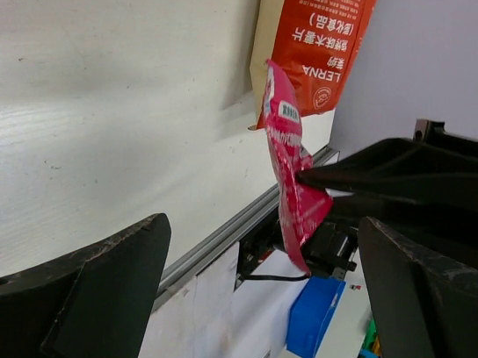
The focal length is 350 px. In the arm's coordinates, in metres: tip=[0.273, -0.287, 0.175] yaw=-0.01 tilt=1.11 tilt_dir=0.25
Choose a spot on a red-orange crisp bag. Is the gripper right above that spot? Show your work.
Red-orange crisp bag: at (315, 11)
Going straight down, the gripper lands at: (40, 140)
Offset right in the picture ≈ 0.231 m
Offset up in the picture ≈ 0.039 m
Picture right, in the arm's axes = (cos(yaw), sin(yaw)) = (cos(-0.01), sin(-0.01)) = (1.000, -0.010)
Picture up, in the arm's axes = (-sin(yaw), cos(yaw)) = (0.010, 1.000)
Move = offset right × picture right + offset up × picture up = 0.231 × (1.000, -0.010) + 0.039 × (0.010, 1.000) = (0.231, 0.037) m
Target = tip + move = (0.273, -0.287) + (0.231, 0.037) = (0.504, -0.250) m
Length of the move = √(0.231² + 0.037²) = 0.234 m
Lined up (within 0.02 m)? 0.234 ≥ 0.02, so no
